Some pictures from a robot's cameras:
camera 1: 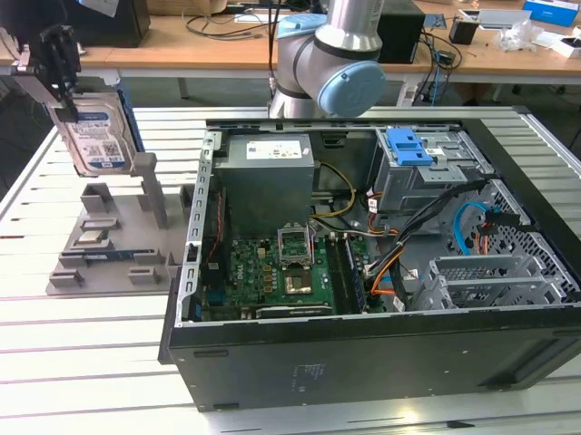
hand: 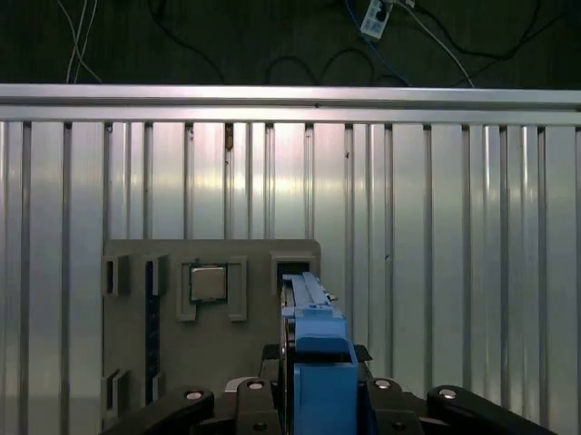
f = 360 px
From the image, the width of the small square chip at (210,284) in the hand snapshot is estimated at 33 mm.
